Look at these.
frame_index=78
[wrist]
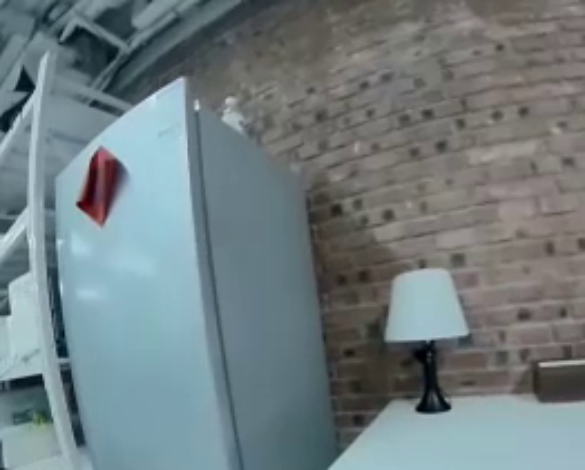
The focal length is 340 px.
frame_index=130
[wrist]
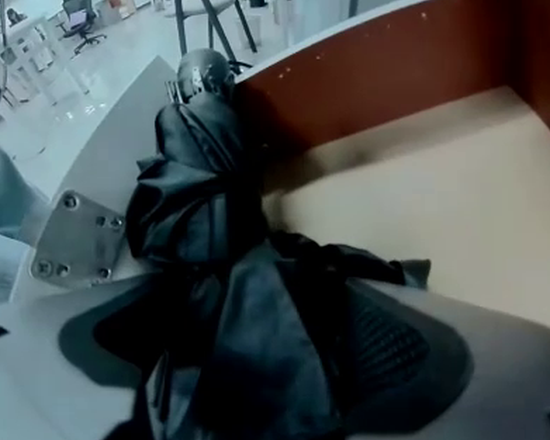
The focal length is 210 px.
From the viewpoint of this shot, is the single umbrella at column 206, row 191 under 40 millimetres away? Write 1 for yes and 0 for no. 0
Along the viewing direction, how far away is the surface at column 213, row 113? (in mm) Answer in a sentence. Along the camera's viewing axis, the surface at column 213, row 113 is 96 millimetres out.
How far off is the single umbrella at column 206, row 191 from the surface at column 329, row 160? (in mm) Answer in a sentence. The distance from the surface at column 329, row 160 to the single umbrella at column 206, row 191 is 144 millimetres.
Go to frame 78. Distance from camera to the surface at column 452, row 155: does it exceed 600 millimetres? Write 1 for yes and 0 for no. 1
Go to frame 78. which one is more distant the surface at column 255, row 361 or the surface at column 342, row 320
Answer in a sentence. Of the pair the surface at column 255, row 361 and the surface at column 342, row 320, the one farther out is the surface at column 342, row 320.
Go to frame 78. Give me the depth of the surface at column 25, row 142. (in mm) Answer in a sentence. The surface at column 25, row 142 is at a depth of 1132 millimetres.
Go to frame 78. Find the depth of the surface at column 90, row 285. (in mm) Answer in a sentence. Looking through the camera, the surface at column 90, row 285 is about 730 millimetres away.
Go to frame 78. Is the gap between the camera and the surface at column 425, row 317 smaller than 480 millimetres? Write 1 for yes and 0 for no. 0
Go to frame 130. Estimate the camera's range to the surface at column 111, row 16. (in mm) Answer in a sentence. Looking through the camera, the surface at column 111, row 16 is about 2013 millimetres away.
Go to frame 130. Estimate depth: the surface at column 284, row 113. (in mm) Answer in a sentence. The surface at column 284, row 113 lies at roughly 173 millimetres from the camera.
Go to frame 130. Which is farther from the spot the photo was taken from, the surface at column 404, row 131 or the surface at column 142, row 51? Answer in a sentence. Of the surface at column 404, row 131 and the surface at column 142, row 51, the one farther from the camera is the surface at column 142, row 51.
